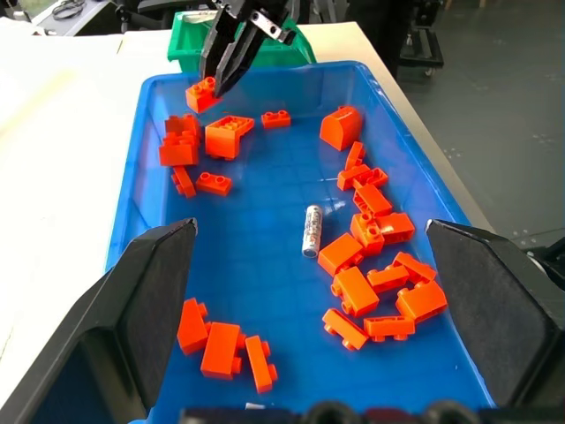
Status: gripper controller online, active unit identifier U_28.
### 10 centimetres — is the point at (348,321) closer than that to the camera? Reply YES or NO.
NO

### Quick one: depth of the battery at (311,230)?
26.8 centimetres

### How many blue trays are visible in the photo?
One blue tray

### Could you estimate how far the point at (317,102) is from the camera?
39.3 centimetres

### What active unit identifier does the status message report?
U_28

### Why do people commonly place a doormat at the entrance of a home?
People place a doormat there so that dirt and moisture can be wiped from shoes before entering.

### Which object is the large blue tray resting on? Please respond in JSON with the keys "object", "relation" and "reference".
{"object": "blue tray", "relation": "on", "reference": "table"}

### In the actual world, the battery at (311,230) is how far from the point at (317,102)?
18.7 centimetres

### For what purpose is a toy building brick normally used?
It is normally used to be joined with other bricks to build models and structures.

